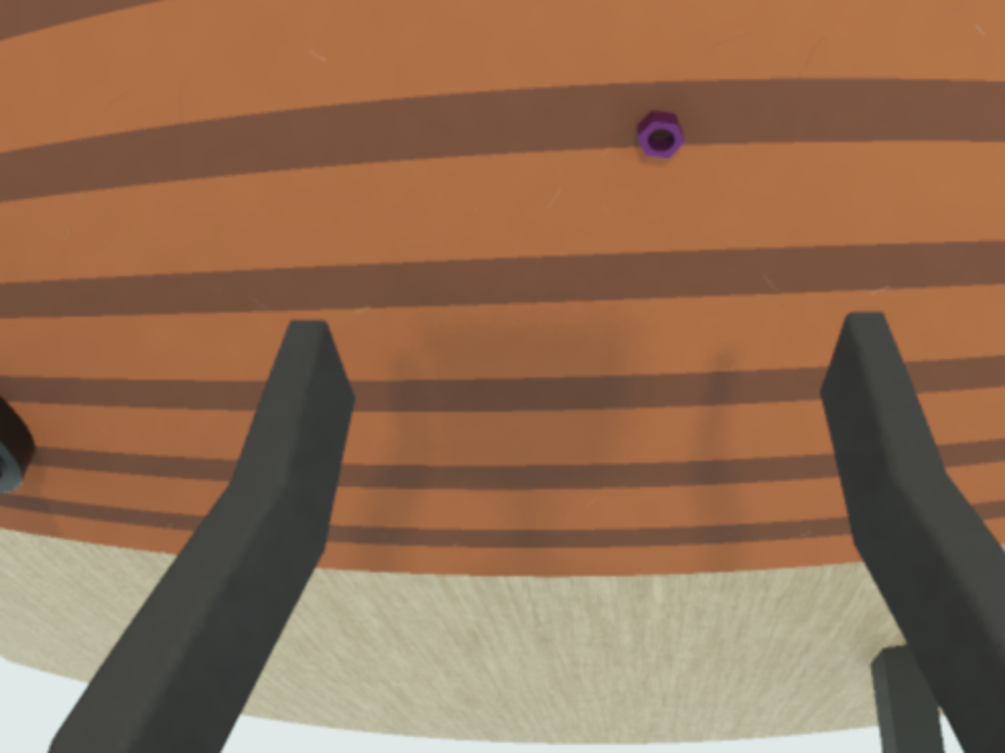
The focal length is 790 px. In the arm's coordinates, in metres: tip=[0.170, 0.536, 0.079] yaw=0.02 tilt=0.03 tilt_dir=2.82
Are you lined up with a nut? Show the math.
Nut: at (662, 145)
Going straight down, the gripper lands at: (591, 110)
Offset right in the picture ~ 0.017 m
Offset up in the picture ~ -0.008 m
Picture right, in the arm's axes = (cos(yaw), sin(yaw)) = (cos(0.02), sin(0.02)) = (1.000, 0.020)
Picture up, in the arm's axes = (-sin(yaw), cos(yaw)) = (-0.020, 1.000)
Move = offset right * picture right + offset up * picture up = 0.017 * (1.000, 0.020) + (-0.008) * (-0.020, 1.000) = (0.017, -0.008) m
New position = tip + move = (0.170, 0.536) + (0.017, -0.008) = (0.187, 0.528) m
Distance to move = sqrt(0.017**2 + (-0.008)**2) = 0.019 m
Lined up (within 0.02 m)? 0.019 < 0.02, so yes
